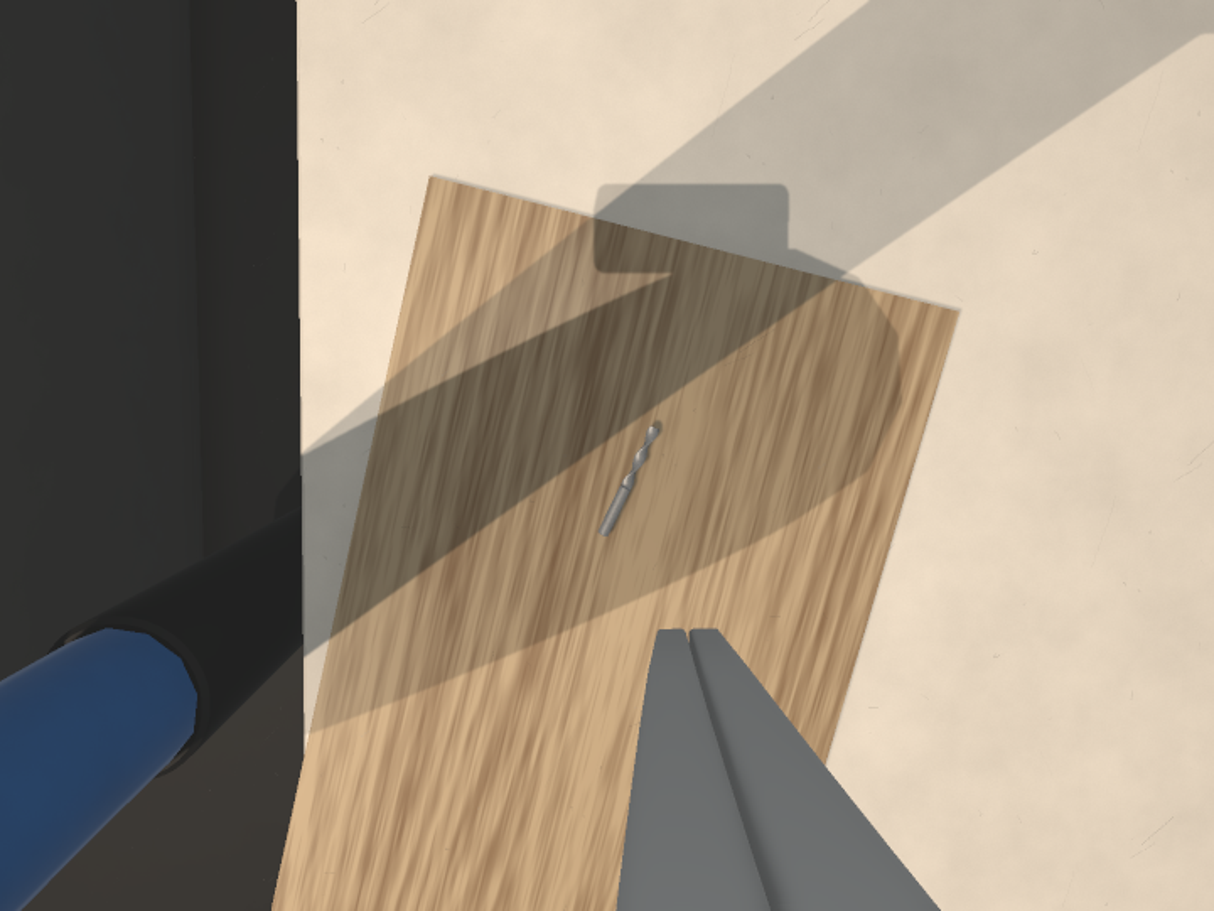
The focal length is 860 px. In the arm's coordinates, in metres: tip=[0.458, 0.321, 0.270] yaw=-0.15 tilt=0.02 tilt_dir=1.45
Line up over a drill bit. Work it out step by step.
Drill bit: pixel (626, 485)
Going straight down, the gripper lands at: (632, 447)
Offset right in the picture ≈ -0.004 m
Offset up in the picture ≈ -0.019 m
Picture right, in the arm's axes = (cos(yaw), sin(yaw)) = (cos(-0.15), sin(-0.15)) = (0.989, -0.149)
Picture up, in the arm's axes = (-sin(yaw), cos(yaw)) = (0.149, 0.989)
Move = offset right × picture right + offset up × picture up = -0.004 × (0.989, -0.149) + (-0.019) × (0.149, 0.989) = (-0.007, -0.018) m
New position = tip + move = (0.458, 0.321) + (-0.007, -0.018) = (0.451, 0.303) m
Distance to move = √((-0.007)² + (-0.018)²) = 0.019 m
Lined up already (within 0.02 m)? 0.019 < 0.02, so yes
